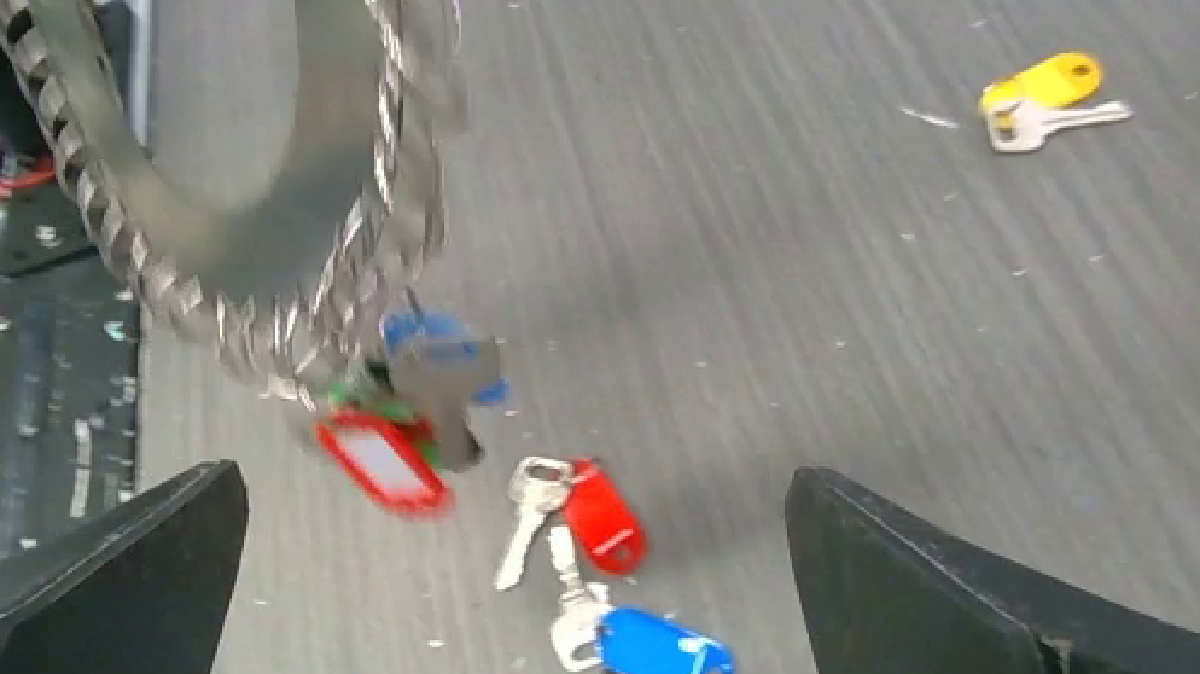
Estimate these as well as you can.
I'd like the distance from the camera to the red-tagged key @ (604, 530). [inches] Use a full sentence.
From the lens, the red-tagged key @ (604, 530) is about 13.7 in away.
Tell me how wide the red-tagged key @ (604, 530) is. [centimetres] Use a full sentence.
To fit around the red-tagged key @ (604, 530), the fingers should spread 2.2 cm.
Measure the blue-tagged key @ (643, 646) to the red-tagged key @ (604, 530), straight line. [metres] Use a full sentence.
The actual distance between the blue-tagged key @ (643, 646) and the red-tagged key @ (604, 530) is close to 0.045 m.
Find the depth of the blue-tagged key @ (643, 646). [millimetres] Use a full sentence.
The distance between the lens and the blue-tagged key @ (643, 646) is 324 mm.
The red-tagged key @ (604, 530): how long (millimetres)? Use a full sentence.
Based on the photo, the length of the red-tagged key @ (604, 530) is estimated at 39 mm.
